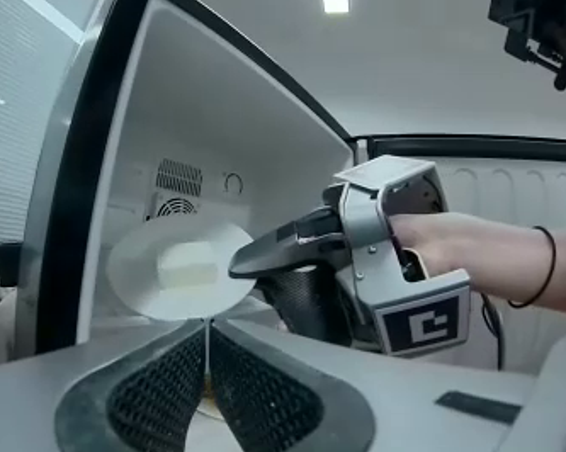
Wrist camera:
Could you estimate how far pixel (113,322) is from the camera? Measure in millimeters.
161 millimeters
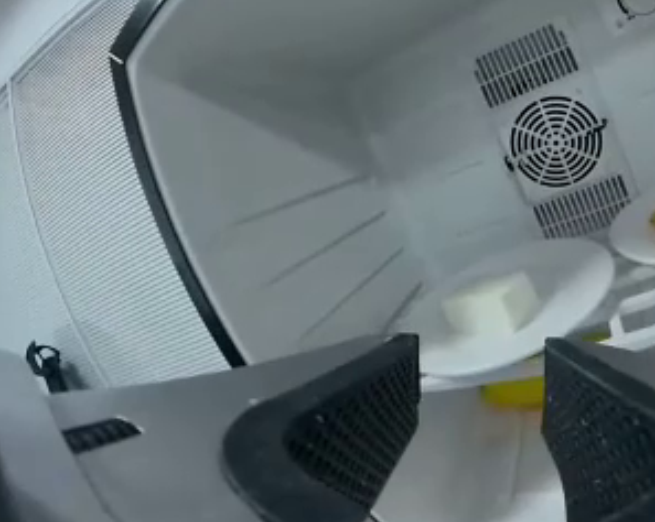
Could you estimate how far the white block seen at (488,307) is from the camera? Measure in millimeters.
176 millimeters
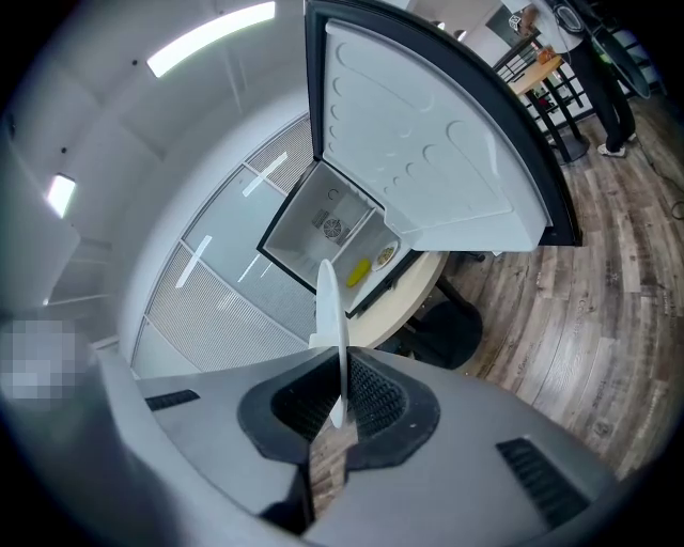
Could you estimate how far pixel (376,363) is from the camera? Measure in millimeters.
82 millimeters
